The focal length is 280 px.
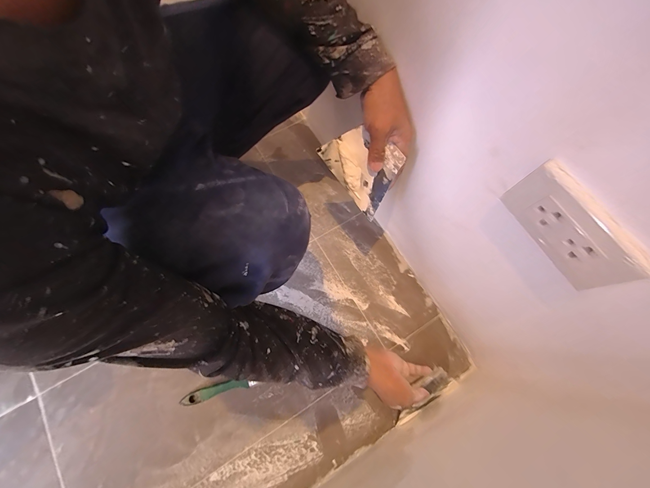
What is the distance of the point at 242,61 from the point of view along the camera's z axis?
0.400 metres

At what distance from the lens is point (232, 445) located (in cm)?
51.5

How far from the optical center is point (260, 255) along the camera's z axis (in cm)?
27.5

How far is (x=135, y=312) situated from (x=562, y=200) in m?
0.361

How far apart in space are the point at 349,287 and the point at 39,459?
25.67 inches

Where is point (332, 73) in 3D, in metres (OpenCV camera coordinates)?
(0.011, -0.231, 0.382)

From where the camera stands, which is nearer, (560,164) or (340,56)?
(560,164)

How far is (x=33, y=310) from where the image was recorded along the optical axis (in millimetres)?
141

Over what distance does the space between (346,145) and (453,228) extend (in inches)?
8.07

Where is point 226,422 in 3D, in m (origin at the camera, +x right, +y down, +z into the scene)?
(-0.183, 0.333, 0.524)

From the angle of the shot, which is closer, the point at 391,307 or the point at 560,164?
the point at 560,164

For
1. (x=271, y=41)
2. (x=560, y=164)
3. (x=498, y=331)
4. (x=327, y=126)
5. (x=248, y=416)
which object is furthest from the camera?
(x=327, y=126)

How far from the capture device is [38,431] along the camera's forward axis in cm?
52.2

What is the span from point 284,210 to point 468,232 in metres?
0.272

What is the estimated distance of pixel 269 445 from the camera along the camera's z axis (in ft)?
1.682

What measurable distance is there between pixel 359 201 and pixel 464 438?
39.3cm

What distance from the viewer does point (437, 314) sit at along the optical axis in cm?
59.9

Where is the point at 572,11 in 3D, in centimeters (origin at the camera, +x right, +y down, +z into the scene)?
(17.6, -16.6, 20.0)

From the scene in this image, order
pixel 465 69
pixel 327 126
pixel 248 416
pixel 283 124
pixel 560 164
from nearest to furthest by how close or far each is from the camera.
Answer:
pixel 560 164 < pixel 465 69 < pixel 248 416 < pixel 327 126 < pixel 283 124

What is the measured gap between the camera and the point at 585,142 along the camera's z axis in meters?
0.220

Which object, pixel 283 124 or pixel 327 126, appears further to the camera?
pixel 283 124

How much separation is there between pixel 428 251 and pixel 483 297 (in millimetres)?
121

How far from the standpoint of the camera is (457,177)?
365 millimetres
